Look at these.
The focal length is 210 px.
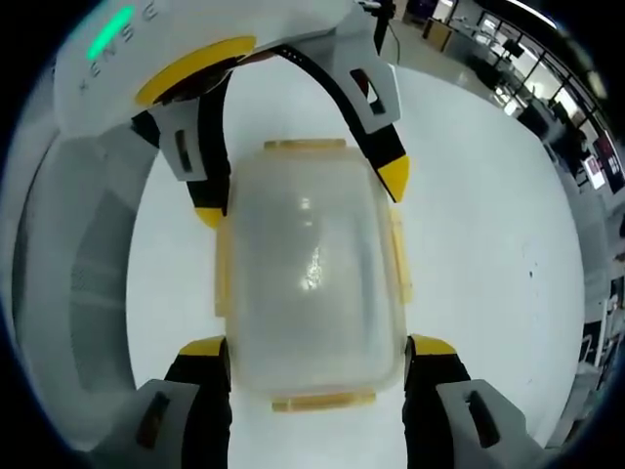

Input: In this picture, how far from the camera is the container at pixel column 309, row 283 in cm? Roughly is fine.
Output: Around 15 cm.
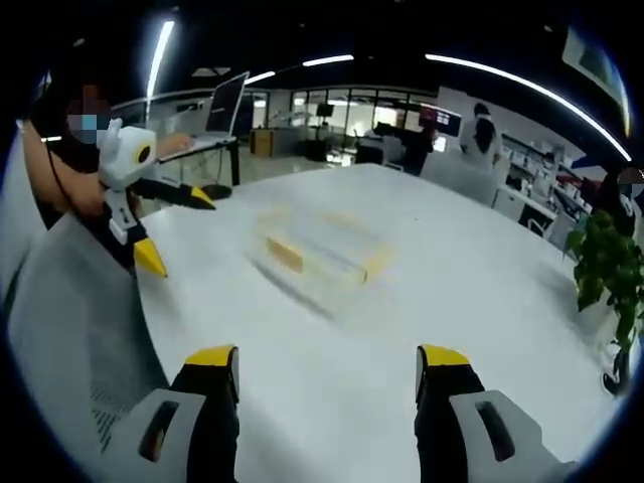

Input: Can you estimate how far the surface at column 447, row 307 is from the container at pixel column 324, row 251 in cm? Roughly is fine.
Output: Around 22 cm.
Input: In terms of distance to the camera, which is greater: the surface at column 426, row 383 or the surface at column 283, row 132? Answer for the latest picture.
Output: The surface at column 283, row 132.
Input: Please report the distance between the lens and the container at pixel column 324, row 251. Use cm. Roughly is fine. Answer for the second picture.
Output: Around 37 cm.
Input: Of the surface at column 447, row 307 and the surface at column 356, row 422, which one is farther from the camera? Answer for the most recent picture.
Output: The surface at column 447, row 307.
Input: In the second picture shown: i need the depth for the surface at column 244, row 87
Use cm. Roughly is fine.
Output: Around 51 cm.
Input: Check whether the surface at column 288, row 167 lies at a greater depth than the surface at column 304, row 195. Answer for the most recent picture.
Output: Yes.
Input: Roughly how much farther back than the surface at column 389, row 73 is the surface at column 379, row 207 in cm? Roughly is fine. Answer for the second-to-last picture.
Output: Around 10 cm.
